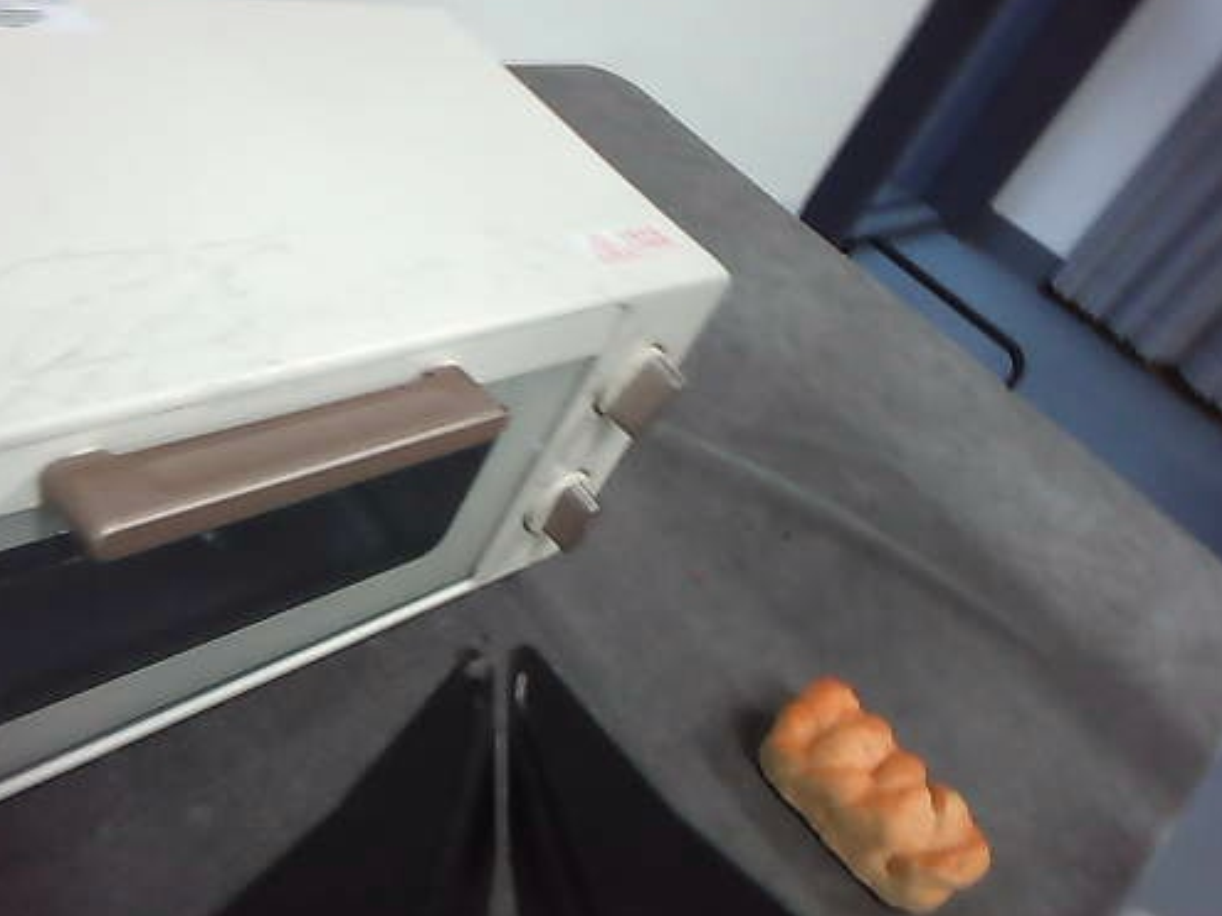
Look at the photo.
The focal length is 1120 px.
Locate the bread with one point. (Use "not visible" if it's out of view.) x=870, y=793
